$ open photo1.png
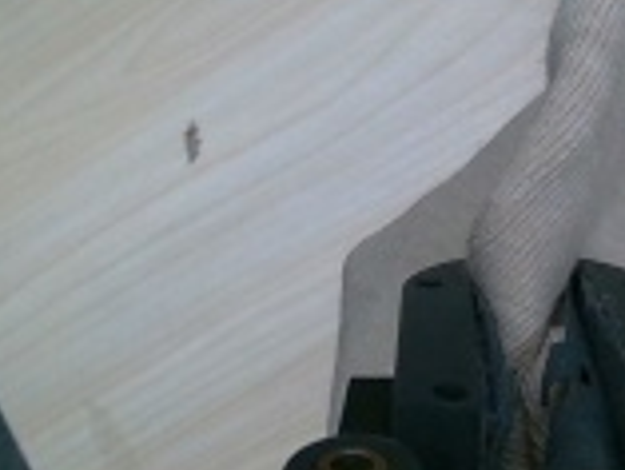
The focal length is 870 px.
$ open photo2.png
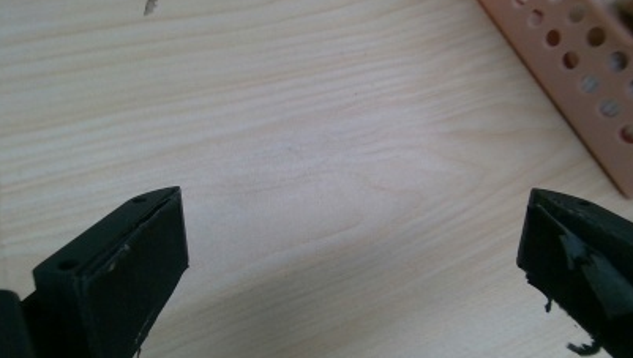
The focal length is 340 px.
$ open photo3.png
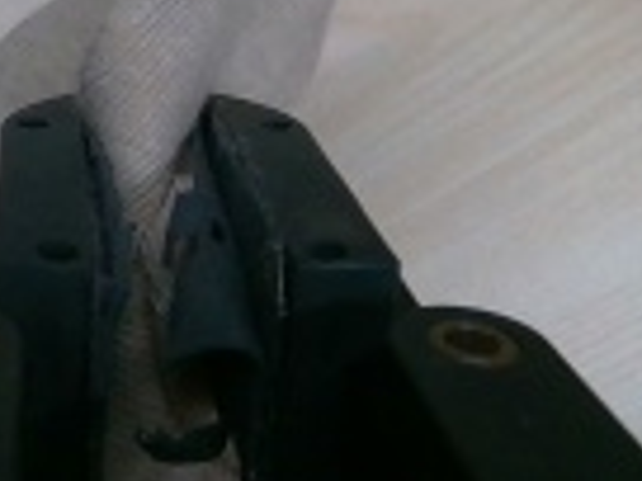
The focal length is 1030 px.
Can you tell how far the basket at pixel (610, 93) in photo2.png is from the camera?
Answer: 15.8 centimeters
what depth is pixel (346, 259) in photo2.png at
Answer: 14.6 centimeters
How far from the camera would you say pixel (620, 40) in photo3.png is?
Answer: 24.7 centimeters
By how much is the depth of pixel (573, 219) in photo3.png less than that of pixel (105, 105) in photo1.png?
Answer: 10.7 centimeters
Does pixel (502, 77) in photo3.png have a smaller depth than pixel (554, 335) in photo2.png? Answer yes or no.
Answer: No
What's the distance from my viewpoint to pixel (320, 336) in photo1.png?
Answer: 31.3 centimeters
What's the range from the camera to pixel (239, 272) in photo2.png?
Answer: 14.0 centimeters
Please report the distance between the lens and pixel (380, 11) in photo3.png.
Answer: 23.4 centimeters
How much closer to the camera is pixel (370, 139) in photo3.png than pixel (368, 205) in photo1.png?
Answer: 8.5 centimeters
